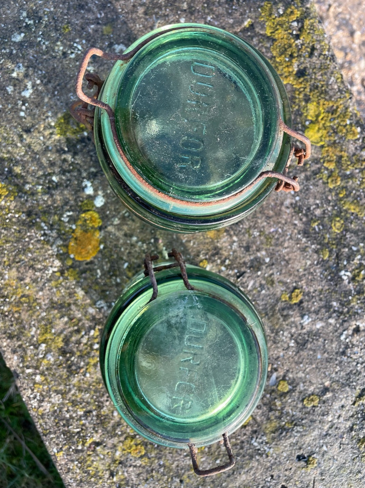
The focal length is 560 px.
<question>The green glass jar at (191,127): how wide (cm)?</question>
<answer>approx. 10.7 cm</answer>
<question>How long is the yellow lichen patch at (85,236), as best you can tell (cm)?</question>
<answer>approx. 3.6 cm</answer>
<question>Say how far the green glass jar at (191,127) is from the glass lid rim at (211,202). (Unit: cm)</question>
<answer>approx. 4.1 cm</answer>
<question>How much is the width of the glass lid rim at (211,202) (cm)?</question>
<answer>approx. 9.9 cm</answer>
